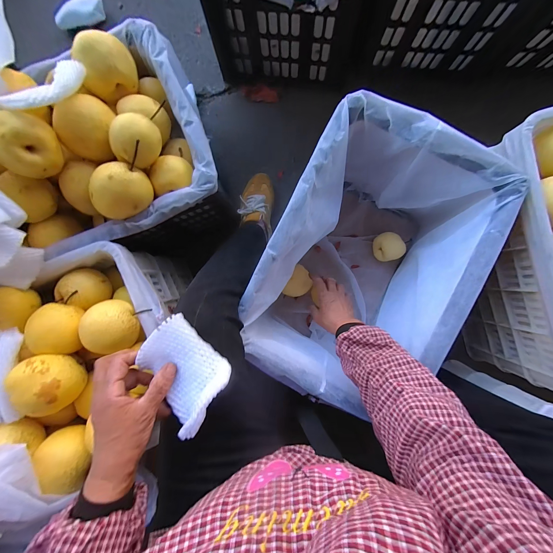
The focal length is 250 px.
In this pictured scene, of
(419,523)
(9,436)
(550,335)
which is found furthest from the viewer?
(550,335)

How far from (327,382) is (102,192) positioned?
48.5 cm

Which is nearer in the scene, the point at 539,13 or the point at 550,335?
the point at 550,335

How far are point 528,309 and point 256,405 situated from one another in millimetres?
534

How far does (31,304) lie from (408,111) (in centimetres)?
72.0

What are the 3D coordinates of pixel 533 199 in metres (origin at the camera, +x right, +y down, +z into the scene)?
(0.433, -0.130, 0.425)

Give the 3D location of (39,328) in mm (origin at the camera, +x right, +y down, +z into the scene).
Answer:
(-353, 77, 375)

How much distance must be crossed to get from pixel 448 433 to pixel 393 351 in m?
0.146

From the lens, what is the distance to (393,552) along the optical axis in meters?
0.137

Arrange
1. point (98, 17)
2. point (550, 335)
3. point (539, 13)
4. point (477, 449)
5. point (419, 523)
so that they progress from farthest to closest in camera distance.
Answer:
point (98, 17) > point (539, 13) > point (550, 335) > point (477, 449) > point (419, 523)

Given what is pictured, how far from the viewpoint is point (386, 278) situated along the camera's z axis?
2.225 feet

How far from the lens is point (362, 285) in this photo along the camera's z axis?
27.45 inches

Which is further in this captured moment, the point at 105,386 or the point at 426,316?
the point at 426,316

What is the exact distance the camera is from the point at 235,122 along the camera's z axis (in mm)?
735

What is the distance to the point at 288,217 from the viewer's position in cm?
43.3

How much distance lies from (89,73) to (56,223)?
0.862 feet

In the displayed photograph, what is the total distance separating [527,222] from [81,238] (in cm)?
79.1

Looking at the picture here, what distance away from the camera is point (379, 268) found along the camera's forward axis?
0.689m

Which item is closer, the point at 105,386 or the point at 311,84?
the point at 105,386

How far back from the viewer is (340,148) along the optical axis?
1.452 ft

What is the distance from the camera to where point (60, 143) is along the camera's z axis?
42.3cm

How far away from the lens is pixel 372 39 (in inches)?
23.62

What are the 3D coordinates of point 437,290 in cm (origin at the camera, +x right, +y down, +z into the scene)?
(30.1, 2.7, 47.3)
